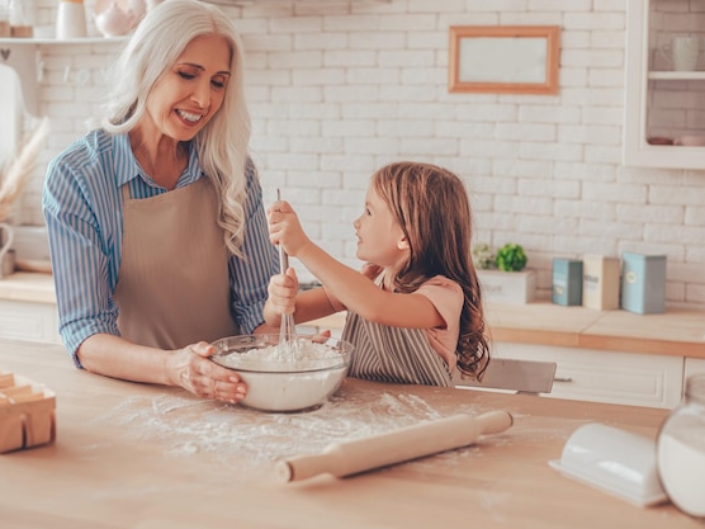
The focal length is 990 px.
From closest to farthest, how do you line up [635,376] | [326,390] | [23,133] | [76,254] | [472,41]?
[326,390] → [76,254] → [635,376] → [472,41] → [23,133]

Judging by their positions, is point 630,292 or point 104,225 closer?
point 104,225

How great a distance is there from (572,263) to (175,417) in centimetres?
239

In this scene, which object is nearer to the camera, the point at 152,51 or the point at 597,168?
the point at 152,51

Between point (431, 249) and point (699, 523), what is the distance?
1161mm

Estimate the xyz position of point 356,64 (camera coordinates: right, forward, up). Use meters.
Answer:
(0.02, 4.31, 0.87)

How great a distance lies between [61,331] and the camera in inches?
93.1

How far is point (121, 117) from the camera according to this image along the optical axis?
257cm

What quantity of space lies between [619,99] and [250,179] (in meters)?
1.88

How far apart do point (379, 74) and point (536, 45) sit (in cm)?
68

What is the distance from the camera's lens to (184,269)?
263cm

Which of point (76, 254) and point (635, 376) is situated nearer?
point (76, 254)

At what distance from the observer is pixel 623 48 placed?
13.0 ft

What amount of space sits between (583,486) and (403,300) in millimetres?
779

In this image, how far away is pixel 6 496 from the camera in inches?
60.4

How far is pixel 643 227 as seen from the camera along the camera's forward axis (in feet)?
13.2

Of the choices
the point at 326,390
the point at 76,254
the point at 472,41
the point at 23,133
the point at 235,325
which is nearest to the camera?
the point at 326,390

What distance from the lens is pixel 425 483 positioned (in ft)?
5.23

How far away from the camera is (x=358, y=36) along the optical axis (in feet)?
14.1

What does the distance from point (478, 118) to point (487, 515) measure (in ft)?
9.51

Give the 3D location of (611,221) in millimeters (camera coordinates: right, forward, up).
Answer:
(1063, 4064, 177)

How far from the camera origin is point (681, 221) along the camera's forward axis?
398cm

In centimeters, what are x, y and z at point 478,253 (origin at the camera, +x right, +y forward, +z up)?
(52, 412, 5)
